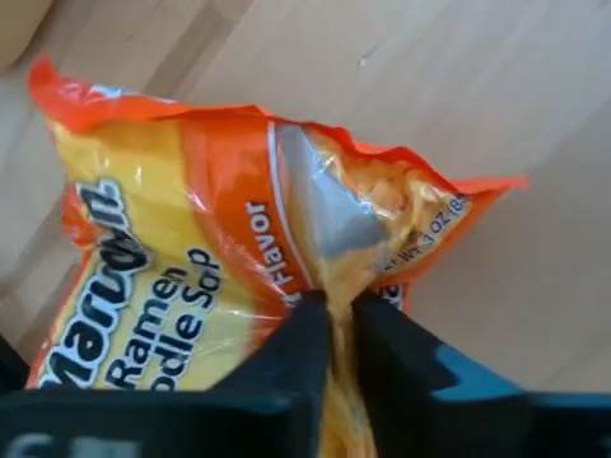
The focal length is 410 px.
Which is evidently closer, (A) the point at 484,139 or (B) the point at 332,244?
(B) the point at 332,244

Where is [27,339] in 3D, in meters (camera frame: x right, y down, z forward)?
(-0.118, 0.046, 0.170)

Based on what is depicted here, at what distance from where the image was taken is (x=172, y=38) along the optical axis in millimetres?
133

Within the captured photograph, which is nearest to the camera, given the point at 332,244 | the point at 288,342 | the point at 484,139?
the point at 288,342

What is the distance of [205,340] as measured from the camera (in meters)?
0.105

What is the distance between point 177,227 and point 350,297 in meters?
0.045

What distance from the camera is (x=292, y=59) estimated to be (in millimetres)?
124

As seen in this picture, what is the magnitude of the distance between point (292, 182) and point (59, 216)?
0.109 meters

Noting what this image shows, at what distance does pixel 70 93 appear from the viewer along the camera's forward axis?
0.338ft

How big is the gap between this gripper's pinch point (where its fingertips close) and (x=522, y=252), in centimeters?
5.5

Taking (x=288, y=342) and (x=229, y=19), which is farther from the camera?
(x=229, y=19)

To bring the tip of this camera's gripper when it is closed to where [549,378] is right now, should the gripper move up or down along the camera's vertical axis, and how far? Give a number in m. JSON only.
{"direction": "down", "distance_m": 0.024}

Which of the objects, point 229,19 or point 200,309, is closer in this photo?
point 200,309

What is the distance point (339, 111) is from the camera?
0.123 meters

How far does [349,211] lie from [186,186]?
0.040 meters

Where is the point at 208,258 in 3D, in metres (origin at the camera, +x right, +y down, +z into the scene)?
(-0.024, 0.007, 0.102)

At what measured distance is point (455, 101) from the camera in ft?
0.378

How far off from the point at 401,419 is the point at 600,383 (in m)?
0.087

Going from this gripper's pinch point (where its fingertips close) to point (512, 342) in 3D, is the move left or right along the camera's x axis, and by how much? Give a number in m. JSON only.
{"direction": "right", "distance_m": 0.053}

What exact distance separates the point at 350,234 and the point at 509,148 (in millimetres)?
55

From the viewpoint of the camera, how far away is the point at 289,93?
12.6cm

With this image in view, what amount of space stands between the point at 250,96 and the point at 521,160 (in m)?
0.081

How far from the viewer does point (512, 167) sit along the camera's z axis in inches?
4.50

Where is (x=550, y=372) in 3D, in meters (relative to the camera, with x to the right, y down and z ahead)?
(0.072, 0.042, 0.121)

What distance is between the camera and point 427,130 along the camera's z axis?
118mm

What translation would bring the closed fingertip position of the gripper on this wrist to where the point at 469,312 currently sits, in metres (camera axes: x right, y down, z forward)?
(0.041, 0.005, 0.014)

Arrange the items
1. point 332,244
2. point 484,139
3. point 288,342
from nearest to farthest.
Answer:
point 288,342 → point 332,244 → point 484,139
